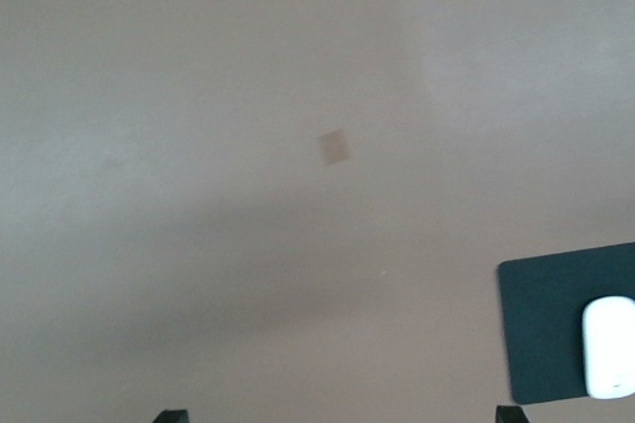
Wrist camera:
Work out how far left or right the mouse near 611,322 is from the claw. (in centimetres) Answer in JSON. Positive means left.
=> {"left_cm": -24.8}
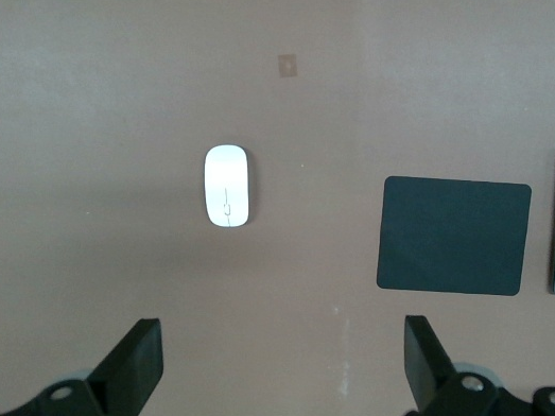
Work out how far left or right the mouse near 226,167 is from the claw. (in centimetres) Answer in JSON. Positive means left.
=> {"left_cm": 10.4}
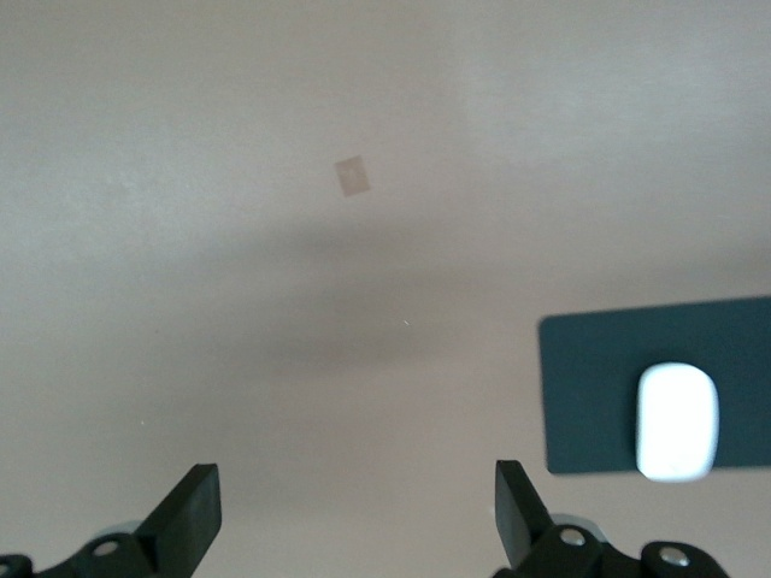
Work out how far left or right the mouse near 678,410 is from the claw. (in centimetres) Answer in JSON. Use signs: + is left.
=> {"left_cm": -25.8}
